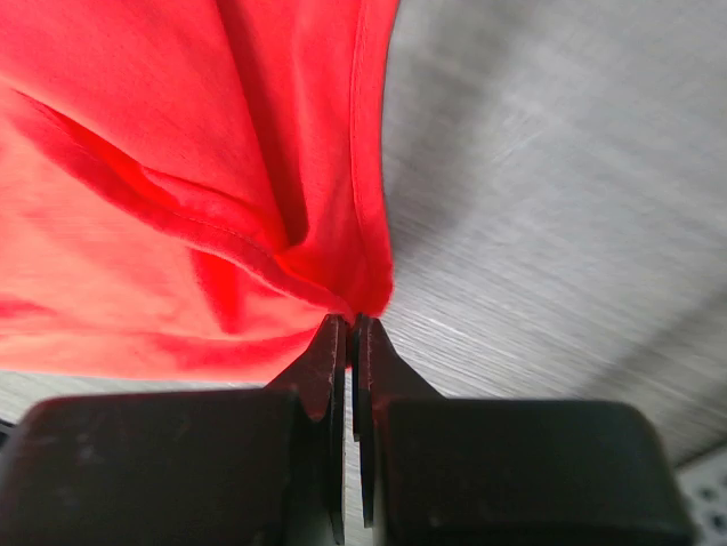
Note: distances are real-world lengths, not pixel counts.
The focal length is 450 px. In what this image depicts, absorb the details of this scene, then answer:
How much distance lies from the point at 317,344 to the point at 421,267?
6.7 centimetres

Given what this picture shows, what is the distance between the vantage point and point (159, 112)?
12.9 cm

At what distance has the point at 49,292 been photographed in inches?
7.38

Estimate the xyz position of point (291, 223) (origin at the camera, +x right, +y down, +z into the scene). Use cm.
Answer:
(-2.5, -1.7, 15.5)

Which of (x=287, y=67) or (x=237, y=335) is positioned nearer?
(x=287, y=67)

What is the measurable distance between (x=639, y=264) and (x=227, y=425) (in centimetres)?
16.1

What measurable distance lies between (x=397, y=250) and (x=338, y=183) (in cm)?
3.5

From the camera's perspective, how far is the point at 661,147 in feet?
0.431

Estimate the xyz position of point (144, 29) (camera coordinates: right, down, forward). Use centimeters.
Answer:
(-5.9, -6.6, 11.9)

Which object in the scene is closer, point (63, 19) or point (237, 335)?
point (63, 19)

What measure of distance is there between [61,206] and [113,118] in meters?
0.057

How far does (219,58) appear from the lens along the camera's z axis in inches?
4.91

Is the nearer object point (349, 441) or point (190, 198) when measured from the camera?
point (349, 441)

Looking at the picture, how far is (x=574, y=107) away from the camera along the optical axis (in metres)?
0.129

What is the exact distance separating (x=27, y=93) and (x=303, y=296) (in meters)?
0.101

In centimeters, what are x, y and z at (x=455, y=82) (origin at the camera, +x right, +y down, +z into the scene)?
(2.7, -5.5, 13.0)

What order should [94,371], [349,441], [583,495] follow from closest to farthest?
[583,495] < [349,441] < [94,371]

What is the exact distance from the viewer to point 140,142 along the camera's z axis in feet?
0.434

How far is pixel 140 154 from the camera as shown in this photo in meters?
0.134

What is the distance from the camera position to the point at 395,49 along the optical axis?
0.127 metres

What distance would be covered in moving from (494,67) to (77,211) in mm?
153

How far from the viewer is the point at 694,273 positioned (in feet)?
0.500

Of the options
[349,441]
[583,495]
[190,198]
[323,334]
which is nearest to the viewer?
[583,495]
